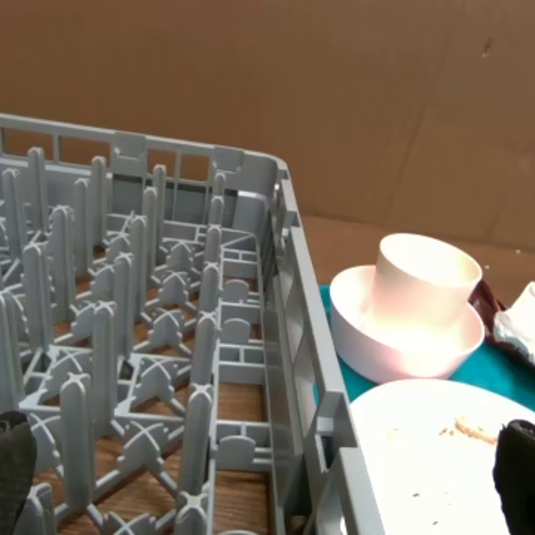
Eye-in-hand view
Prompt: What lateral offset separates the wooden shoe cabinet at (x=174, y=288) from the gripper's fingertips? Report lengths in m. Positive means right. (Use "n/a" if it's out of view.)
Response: n/a

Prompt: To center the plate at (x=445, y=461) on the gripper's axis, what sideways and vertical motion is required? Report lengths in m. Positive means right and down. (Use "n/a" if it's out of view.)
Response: (0.111, 0.167)

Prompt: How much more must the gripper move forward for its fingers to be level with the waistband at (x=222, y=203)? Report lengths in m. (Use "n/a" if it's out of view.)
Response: n/a

